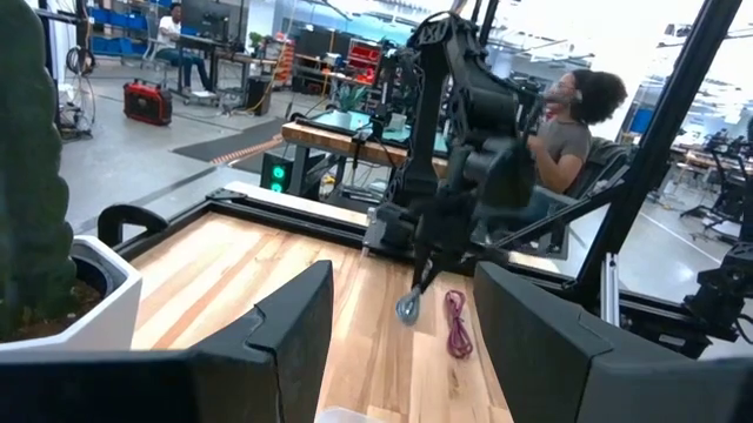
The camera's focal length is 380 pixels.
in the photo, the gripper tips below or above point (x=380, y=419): above
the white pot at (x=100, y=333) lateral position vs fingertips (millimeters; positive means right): -200
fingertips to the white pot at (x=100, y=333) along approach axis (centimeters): 11.7
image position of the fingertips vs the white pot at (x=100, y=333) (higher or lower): higher
